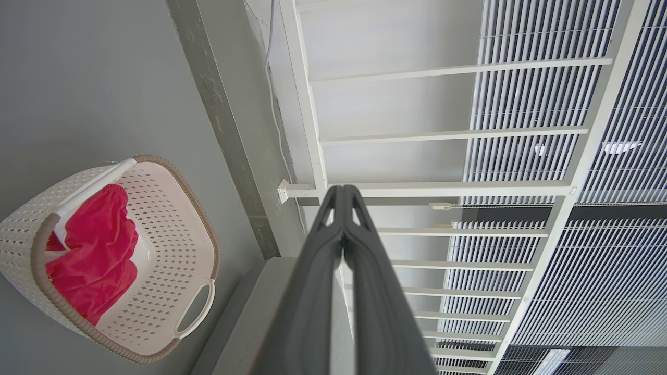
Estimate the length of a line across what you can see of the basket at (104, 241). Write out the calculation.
True size ≈ 28.9 cm
Endpoints: (59, 183), (180, 339)
Apparent size = √((180 − 59)² + (339 − 183)²) = 197 px
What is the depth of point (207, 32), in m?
0.597
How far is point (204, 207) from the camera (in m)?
0.674
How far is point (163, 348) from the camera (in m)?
0.377
